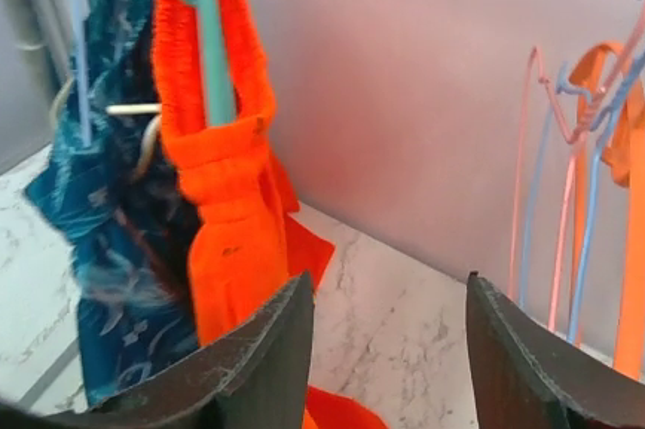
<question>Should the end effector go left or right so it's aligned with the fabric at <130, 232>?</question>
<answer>Left.</answer>
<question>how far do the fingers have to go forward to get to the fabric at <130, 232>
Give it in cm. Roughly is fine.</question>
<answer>13 centimeters.</answer>
